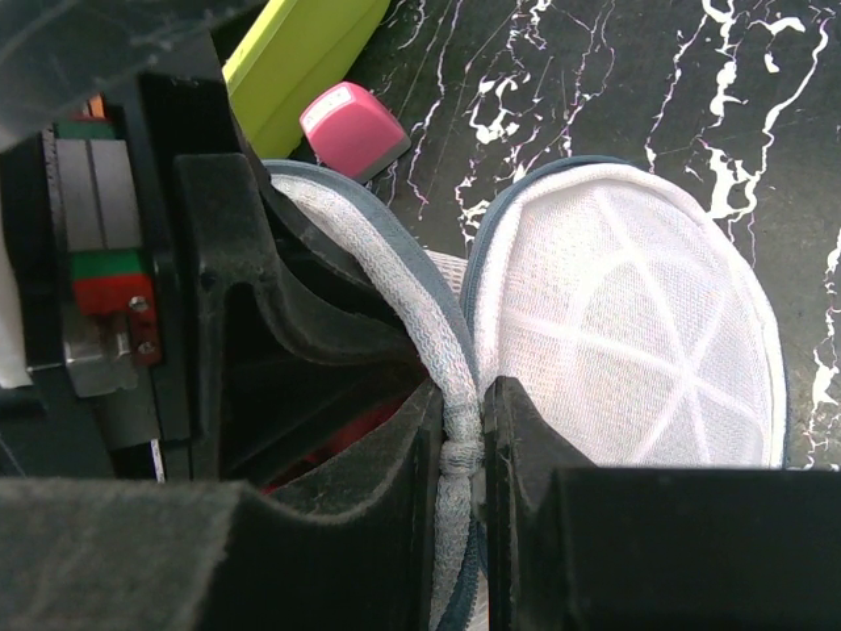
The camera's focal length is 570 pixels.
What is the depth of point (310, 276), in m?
0.14
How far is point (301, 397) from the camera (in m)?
0.14
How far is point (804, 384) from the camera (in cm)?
23.1
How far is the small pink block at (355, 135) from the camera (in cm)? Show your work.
Actual span ≈ 5.2 cm
Opposite edges: (321, 94), (382, 168)
Span in pixels = √((382 − 321)² + (168 − 94)²) = 96 px
Distance = focal length × actual span ÷ span in pixels = 570 × 5.2 ÷ 96 = 30.9 cm
